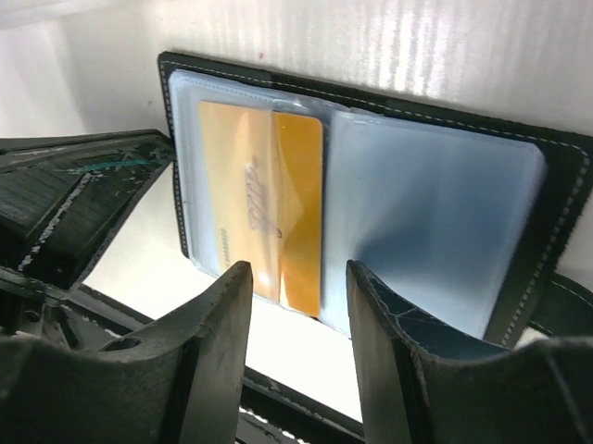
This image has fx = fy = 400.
Does sliding the black card holder at column 574, row 153 across to the gold card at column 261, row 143 bring it closer to the camera or take it farther from the camera? Answer: farther
Is the gold card displaced by more than 13 millimetres from the gripper's pointing axis? Answer: yep
Which way must the gold card move to reach the black card holder at column 574, row 153, left or right? Answer: right
